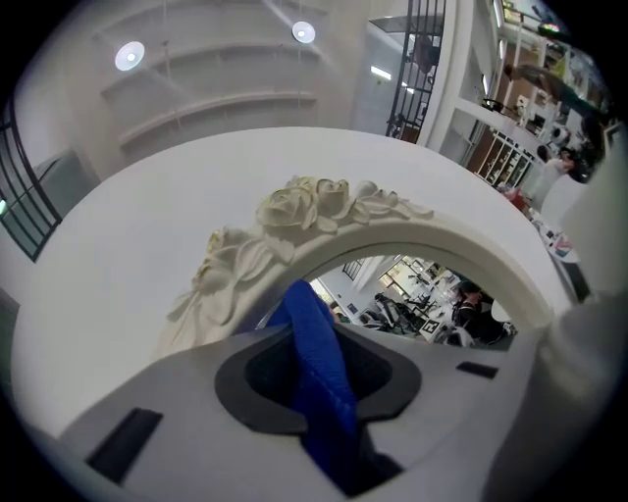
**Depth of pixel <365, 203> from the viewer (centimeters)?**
15.2 cm.

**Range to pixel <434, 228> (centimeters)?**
16.0 cm.

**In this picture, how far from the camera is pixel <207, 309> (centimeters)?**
7.8 cm.

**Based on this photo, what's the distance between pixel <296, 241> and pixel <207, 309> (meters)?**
0.081 m.

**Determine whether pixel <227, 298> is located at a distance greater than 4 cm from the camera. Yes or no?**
Yes.

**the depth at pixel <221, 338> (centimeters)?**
7.4 cm.

